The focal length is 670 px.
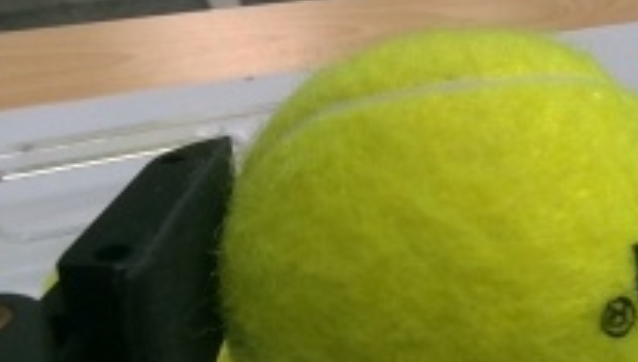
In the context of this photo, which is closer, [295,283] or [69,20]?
[295,283]

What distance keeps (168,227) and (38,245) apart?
0.224m

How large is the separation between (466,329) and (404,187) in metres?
0.017

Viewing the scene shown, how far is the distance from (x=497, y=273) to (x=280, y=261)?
0.087 ft

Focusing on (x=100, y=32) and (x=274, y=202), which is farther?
(x=100, y=32)

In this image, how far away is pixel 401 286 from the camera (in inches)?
2.93

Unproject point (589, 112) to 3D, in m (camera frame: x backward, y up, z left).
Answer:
(-0.078, 0.008, -0.033)

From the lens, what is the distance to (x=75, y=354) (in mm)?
79

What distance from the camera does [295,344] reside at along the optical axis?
81 millimetres

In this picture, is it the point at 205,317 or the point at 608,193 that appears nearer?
the point at 608,193

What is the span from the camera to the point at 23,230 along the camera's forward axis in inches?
11.62

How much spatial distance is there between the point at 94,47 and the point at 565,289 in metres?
0.402

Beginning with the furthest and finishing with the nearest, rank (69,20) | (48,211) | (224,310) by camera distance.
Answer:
(69,20), (48,211), (224,310)

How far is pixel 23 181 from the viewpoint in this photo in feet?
1.037

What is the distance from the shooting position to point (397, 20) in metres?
0.472

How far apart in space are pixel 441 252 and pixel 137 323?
35 mm

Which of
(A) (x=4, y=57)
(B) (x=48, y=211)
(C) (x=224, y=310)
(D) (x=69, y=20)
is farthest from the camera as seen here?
(D) (x=69, y=20)

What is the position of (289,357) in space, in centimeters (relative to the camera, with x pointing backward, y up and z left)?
(-8.2, -2.2, 0.3)

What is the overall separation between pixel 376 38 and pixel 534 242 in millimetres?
396

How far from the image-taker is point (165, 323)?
0.269ft

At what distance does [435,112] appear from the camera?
0.255 ft

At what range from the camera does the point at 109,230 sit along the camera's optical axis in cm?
8.6

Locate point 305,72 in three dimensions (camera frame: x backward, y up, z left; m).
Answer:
(-0.391, 0.060, 0.006)
